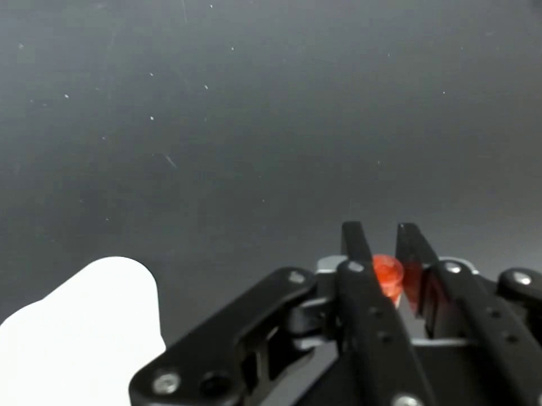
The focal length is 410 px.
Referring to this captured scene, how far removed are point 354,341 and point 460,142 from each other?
324 millimetres

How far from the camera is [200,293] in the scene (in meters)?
0.345

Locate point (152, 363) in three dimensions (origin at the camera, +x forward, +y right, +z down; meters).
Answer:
(0.090, -0.025, 0.034)

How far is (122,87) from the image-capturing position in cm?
30.4

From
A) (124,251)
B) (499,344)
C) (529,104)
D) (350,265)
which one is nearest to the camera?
(499,344)

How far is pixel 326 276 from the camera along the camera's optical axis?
0.129 metres

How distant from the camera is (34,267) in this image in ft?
1.044

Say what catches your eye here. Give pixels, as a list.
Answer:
- cup (74, 339)

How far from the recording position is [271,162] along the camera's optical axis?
0.333m

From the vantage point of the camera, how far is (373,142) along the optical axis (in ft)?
1.134

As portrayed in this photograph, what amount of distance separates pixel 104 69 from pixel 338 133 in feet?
0.585

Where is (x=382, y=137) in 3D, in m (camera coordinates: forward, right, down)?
(0.346, 0.095, -0.056)

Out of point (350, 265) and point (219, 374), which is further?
point (350, 265)

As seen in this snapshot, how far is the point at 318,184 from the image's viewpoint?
344mm

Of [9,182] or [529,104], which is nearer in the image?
[9,182]

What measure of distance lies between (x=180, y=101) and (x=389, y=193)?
0.619 ft

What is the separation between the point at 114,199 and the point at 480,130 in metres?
0.315

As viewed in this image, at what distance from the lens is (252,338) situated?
0.321 feet
